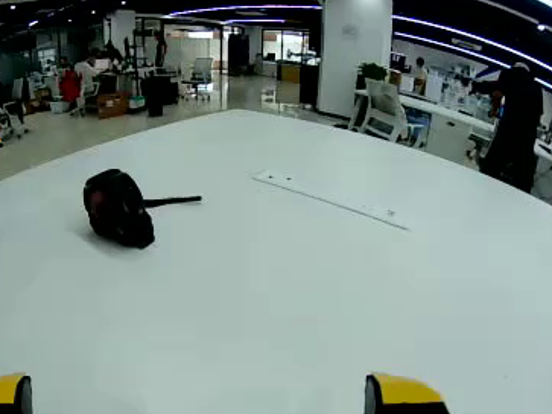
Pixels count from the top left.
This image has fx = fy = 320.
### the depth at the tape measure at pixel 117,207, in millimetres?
344 mm or so.

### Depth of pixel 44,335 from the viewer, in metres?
The camera is 0.221 m from pixel 44,335.

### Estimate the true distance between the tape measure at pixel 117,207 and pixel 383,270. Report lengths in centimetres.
They're about 33.6 cm apart.

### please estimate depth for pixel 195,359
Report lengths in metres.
Roughly 0.240 m.

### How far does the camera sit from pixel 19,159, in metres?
Maybe 2.620 m.

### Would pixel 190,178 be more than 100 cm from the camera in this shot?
No

